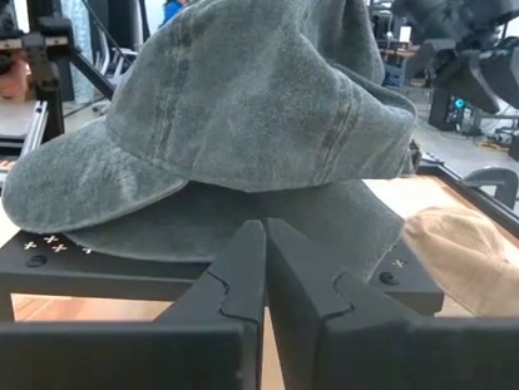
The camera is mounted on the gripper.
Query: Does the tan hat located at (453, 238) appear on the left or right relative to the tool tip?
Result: right
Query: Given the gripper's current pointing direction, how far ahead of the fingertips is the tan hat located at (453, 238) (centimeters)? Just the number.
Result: 24.9
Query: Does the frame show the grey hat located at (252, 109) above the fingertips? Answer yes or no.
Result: yes
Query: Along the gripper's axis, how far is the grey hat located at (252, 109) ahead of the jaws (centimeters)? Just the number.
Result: 6.8
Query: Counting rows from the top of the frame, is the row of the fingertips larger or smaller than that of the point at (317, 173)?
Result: larger
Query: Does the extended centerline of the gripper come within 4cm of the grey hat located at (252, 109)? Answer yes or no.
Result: yes
